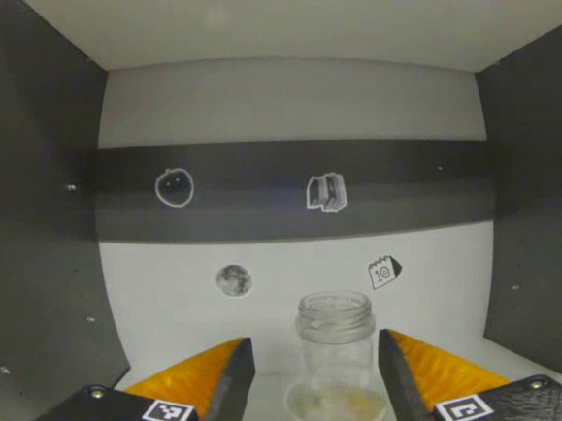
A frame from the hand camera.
So how far away from us is pixel column 120, row 275 in this picture in cm? 34.5 centimetres
Pixel column 472, row 103: more than 10 centimetres from the lens or not? yep
Can you tell how far pixel column 439, row 62 is from the camera in cm? 32.4 centimetres
What's the z-distance of pixel column 398, row 3 from the camera in cm? 20.4 centimetres
Is pixel column 211, row 359 or pixel column 486, row 145 the nearer one? pixel column 211, row 359
